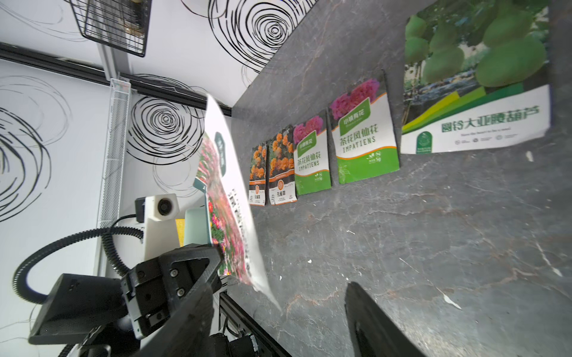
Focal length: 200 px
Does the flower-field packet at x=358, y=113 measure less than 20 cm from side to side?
yep
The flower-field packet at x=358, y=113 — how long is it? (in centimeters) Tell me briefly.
It measures roughly 14.3 cm.
